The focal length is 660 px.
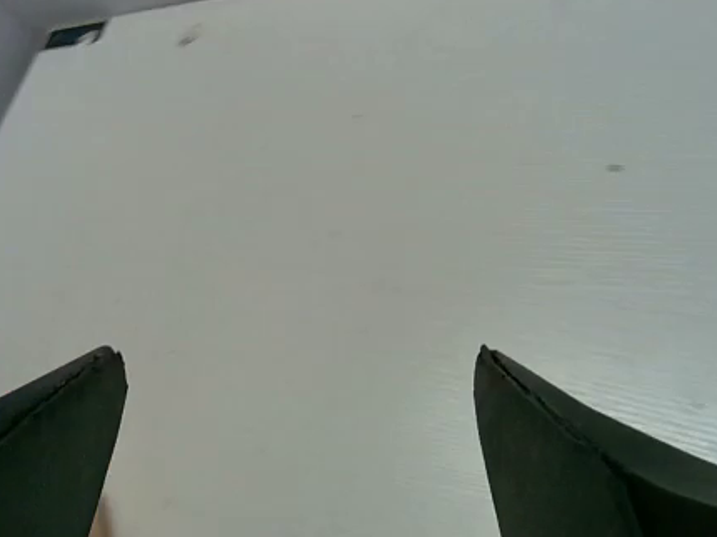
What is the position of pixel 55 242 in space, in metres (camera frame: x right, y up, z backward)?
(-0.302, 0.026, -0.636)

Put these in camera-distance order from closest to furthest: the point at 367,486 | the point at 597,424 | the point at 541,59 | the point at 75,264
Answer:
the point at 597,424, the point at 367,486, the point at 541,59, the point at 75,264

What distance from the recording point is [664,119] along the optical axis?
42.8 centimetres

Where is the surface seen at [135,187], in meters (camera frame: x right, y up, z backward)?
(-0.214, 0.078, -0.620)

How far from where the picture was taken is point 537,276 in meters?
0.414

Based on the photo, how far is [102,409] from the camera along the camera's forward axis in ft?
0.435

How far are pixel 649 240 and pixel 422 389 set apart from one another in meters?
0.162

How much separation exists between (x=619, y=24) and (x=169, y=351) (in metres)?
0.413

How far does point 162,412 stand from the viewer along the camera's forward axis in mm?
487

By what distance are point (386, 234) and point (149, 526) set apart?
10.51 inches

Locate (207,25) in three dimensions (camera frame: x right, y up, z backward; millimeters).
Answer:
(-160, 256, -690)

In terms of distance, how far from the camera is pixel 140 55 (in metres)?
0.720

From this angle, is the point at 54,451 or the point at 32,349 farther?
the point at 32,349

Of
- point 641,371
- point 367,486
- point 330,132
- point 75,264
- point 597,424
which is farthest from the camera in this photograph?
point 75,264

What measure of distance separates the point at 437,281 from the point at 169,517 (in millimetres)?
248

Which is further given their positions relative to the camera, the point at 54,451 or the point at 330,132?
the point at 330,132

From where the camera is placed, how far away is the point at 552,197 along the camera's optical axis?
1.425 ft

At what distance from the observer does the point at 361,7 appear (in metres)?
0.598

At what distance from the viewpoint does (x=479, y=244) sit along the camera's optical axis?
0.442 metres

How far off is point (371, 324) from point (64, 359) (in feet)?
0.956

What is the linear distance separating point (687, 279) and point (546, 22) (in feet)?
0.763

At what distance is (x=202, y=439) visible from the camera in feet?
1.511

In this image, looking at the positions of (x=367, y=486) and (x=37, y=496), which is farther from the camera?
(x=367, y=486)
